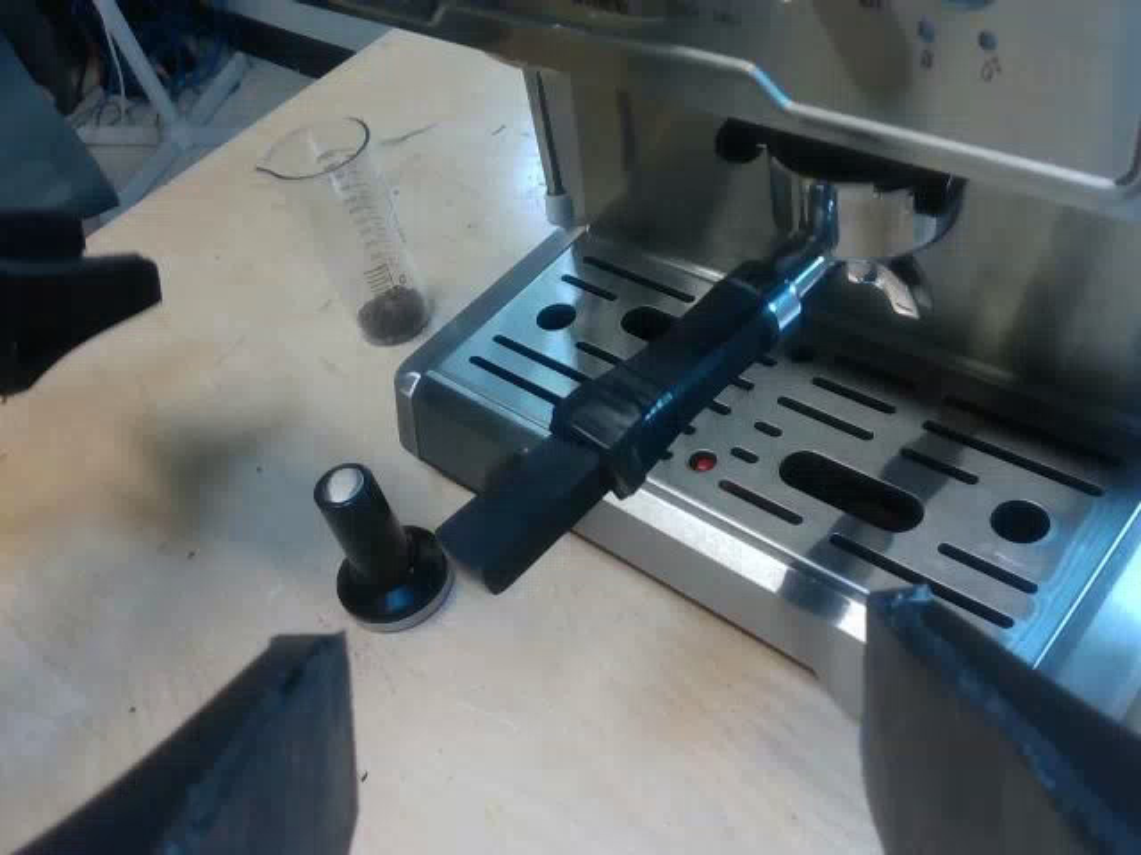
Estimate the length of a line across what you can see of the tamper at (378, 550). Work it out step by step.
Real size ≈ 7.7 cm
Edge pixels: (337, 467), (415, 624)
Apparent size = √((415 − 337)² + (624 − 467)²) = 175 px
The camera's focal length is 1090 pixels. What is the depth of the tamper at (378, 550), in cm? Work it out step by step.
Distance from the camera = focal length × real size ÷ apparent size = 1090 × 7.7 ÷ 175 = 48.0 cm
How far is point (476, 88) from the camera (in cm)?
77.4
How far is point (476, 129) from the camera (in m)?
0.736
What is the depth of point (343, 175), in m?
0.520
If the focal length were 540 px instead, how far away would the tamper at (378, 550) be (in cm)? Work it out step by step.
Distance from the camera = focal length × real size ÷ apparent size = 540 × 7.7 ÷ 175 = 23.8 cm
